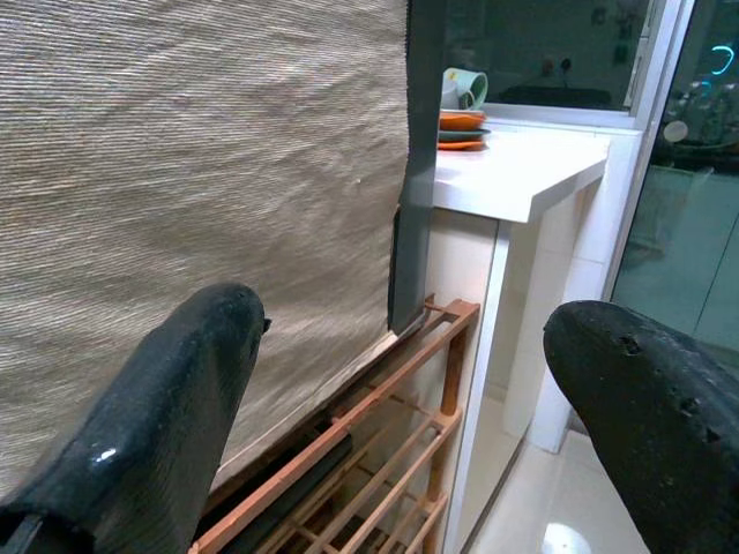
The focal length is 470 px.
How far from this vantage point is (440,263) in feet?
2.108

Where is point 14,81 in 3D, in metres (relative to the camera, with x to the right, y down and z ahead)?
(-0.129, -0.071, 0.169)

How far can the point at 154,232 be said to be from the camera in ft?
0.727

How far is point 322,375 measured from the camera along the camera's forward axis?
0.372m

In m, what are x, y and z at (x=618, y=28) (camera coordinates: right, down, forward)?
(0.519, -0.509, 0.944)

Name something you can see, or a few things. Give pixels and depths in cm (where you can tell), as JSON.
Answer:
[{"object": "white counter", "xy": [520, 173]}, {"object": "cloth", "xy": [198, 151], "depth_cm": 22.9}]

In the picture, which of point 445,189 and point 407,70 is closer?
point 407,70

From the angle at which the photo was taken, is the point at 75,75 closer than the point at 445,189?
Yes

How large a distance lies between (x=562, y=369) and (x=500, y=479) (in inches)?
41.76

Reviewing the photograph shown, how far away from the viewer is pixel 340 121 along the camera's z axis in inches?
12.21

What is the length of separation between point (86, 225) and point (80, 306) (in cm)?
3.7

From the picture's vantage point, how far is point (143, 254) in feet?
0.726

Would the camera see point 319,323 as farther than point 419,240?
No

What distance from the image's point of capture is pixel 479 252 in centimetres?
60.8

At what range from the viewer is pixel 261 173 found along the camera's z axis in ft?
0.868

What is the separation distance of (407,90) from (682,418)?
35.3 centimetres

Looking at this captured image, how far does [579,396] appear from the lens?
0.090 meters

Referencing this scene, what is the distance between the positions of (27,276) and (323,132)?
182mm
